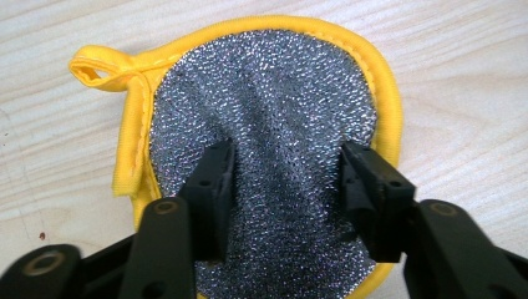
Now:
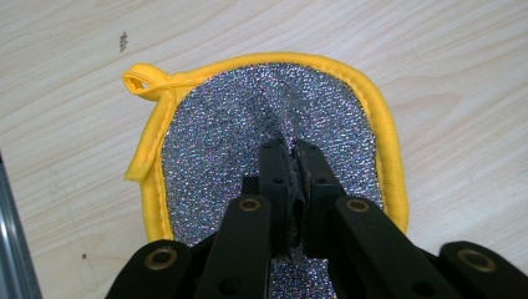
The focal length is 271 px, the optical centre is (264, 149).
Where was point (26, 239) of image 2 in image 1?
out of view
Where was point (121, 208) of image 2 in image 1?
[97, 177]
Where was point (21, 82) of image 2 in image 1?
out of view
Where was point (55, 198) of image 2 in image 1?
[4, 152]
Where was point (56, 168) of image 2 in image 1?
[7, 109]
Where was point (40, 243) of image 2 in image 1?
out of view
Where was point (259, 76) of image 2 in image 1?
moved
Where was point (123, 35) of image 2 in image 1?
out of view
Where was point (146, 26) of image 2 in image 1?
out of view
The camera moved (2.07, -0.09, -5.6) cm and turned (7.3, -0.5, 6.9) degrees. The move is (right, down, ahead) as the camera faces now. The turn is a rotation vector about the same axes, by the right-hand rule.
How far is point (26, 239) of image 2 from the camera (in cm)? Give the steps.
Match in image 1: out of view, so can't triangulate
Depth by eye ≈ 18.7 cm
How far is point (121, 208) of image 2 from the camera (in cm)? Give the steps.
Match in image 1: (97, 177)
Lens distortion: small
With the camera's turn undone = (97, 177) rotated by (-7.3, 0.5, -6.9) degrees = (103, 233)
Shift in y = 233 − 208 = 25 px
Pixels from centre = 233 − 149 = 84 px
Depth = (focal length × move down − pixels from centre × move ahead) ÷ shift = (271 × (-0.09) − 84 × (-5.6)) ÷ 25 = (-24.39 − (-470.4)) ÷ 25 = 446.01 ÷ 25 = 17.8 cm
